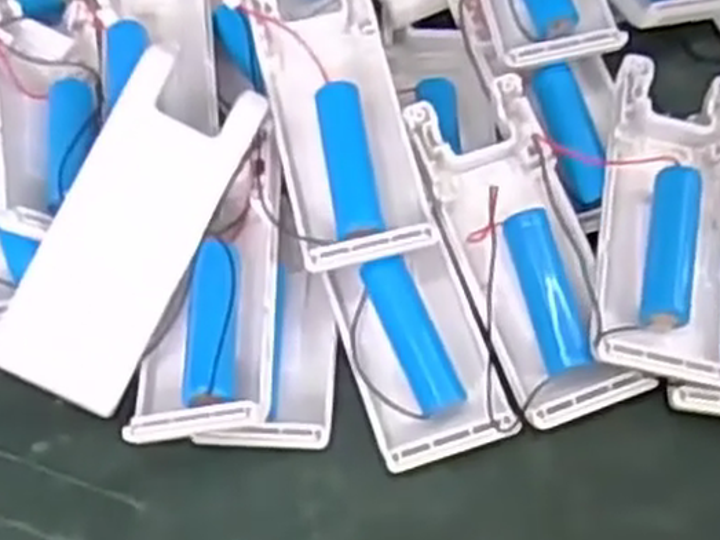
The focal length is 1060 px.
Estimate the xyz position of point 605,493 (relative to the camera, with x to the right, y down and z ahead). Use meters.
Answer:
(0.069, 0.063, 0.297)

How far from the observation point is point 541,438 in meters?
0.303

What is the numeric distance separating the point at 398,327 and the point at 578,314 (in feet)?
0.174

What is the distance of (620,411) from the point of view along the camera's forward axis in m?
0.308

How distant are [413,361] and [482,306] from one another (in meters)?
0.029

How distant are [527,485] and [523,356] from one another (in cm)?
3.9

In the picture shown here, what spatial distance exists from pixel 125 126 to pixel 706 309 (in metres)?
0.178

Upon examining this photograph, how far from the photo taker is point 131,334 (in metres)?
0.299

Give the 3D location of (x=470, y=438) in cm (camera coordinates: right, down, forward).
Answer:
(3.1, 4.8, 29.8)

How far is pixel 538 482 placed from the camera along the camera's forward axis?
29.7 cm

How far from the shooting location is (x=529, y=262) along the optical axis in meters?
0.318

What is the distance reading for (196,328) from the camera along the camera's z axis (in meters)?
0.293

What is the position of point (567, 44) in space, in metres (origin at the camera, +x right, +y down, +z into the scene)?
(0.066, -0.071, 0.343)

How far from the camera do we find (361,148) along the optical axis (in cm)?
31.6

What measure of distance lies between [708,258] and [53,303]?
194 millimetres

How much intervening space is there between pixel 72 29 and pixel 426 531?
0.675ft

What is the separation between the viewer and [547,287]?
0.316m

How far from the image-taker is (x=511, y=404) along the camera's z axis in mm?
306
